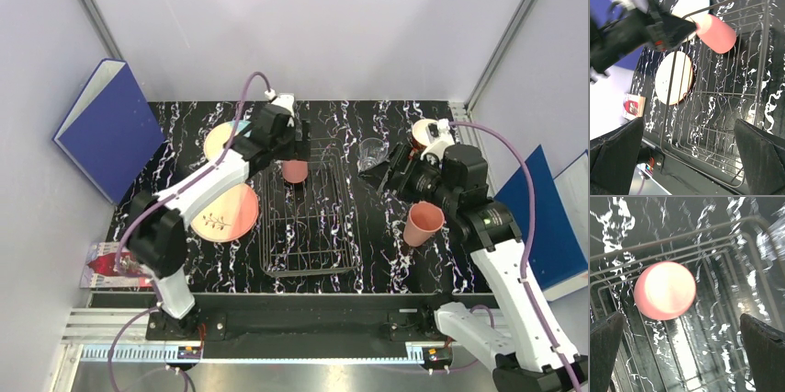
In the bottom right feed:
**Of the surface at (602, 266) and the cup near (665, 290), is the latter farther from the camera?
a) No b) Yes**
a) No

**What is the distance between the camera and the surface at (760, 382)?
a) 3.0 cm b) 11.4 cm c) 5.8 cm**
b) 11.4 cm

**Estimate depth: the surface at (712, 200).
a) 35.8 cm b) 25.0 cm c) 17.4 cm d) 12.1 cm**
a) 35.8 cm

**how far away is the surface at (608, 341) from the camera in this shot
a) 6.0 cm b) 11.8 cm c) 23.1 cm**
b) 11.8 cm

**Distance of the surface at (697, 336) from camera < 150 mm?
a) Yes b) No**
b) No

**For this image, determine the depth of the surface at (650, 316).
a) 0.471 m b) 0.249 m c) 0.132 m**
b) 0.249 m

